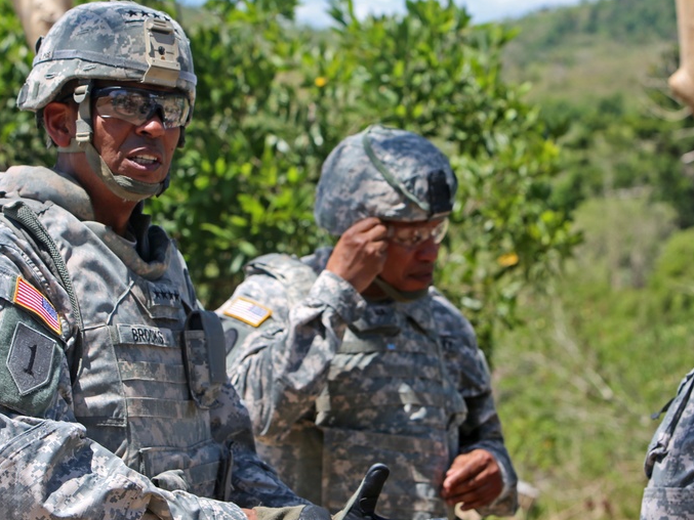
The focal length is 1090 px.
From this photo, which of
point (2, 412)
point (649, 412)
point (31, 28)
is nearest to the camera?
point (2, 412)

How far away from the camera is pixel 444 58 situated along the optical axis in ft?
16.1

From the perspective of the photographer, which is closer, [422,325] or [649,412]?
[422,325]

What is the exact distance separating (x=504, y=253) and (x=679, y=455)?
226 cm

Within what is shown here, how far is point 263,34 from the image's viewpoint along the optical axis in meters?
4.88

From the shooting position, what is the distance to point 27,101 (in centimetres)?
229

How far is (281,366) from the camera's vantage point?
2.97 metres

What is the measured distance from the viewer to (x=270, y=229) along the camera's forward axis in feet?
14.7

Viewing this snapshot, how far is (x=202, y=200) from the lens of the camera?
173 inches

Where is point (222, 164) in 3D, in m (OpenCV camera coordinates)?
(-0.49, -0.38, 4.37)

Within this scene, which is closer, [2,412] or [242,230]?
[2,412]

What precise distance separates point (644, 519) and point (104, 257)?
1544mm

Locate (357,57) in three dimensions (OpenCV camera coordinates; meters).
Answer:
(0.05, -0.92, 4.95)

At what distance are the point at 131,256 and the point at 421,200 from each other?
3.74 feet

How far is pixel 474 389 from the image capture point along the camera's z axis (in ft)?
11.5

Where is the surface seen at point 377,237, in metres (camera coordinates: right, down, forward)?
(0.09, -0.06, 3.12)

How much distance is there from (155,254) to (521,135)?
9.59ft

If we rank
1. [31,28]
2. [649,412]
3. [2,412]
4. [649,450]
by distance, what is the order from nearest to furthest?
[2,412]
[649,450]
[31,28]
[649,412]

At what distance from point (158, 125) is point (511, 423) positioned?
7957 millimetres

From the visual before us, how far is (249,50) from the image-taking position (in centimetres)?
494

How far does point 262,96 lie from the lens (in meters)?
4.83

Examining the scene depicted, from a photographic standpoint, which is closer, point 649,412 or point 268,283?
point 268,283

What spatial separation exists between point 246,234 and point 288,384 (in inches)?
62.8
